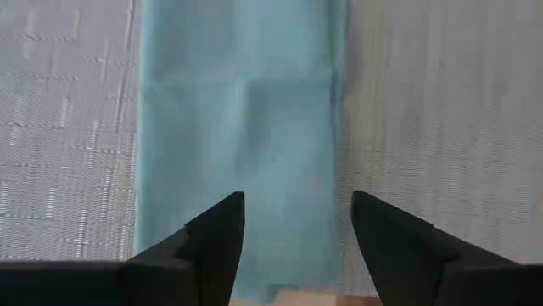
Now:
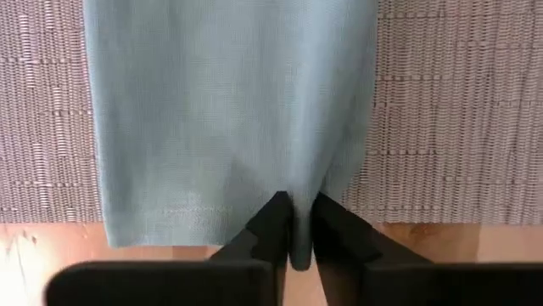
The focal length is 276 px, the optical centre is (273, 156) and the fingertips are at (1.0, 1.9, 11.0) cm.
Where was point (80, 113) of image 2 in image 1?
[123, 190]
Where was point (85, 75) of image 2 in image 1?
[132, 164]
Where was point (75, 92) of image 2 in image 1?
[122, 175]
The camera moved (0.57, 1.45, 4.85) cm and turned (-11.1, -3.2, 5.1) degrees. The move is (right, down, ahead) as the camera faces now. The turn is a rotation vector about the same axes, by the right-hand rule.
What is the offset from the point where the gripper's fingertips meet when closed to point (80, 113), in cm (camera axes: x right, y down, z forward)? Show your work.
Same point in image 1: (123, 190)
Lens distortion: small
With the camera's turn undone = (123, 190) rotated by (11.1, 3.2, -5.1) degrees = (145, 148)
Disparity in x = 145 - 80 = 65 px
Pixels from centre = 145 - 273 = -128 px
Depth = (focal length · move right - pixels from centre · move ahead) / disparity = (276 · 0.57 - (-128) · 4.85) / 65 = (157.32 - (-620.8)) / 65 = 778.12 / 65 = 12.0 cm
Right of the camera = (x - centre x) · depth / focal length = (80 - 273) · 12.0 / 276 = -8.4 cm
Down from the camera = (y - centre y) · depth / focal length = (113 - 156) · 12.0 / 276 = -1.9 cm
Offset = (right, down, depth) - fingertips = (-8.4, -1.9, 12.0) - (1.0, 1.9, 11.0) = (-9.4, -3.8, 1.0) cm
If I closed now, would that point be between the fingertips? no
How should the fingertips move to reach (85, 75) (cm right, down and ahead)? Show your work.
Same point in image 1: (132, 164)
Lens distortion: small
With the camera's turn undone = (132, 164) rotated by (11.1, 3.2, -5.1) degrees = (149, 122)
Disparity in x = 149 - 85 = 64 px
Pixels from centre = 149 - 273 = -124 px
Depth = (focal length · move right - pixels from centre · move ahead) / disparity = (276 · 0.57 - (-124) · 4.85) / 64 = (157.32 - (-601.4)) / 64 = 758.72 / 64 = 11.9 cm
Right of the camera ≈ -8.3 cm
Down from the camera ≈ -3.5 cm
Offset = (right, down, depth) - fingertips = (-8.3, -3.5, 11.9) - (1.0, 1.9, 11.0) = (-9.3, -5.4, 0.9) cm
If I closed now, would that point be between the fingertips? no
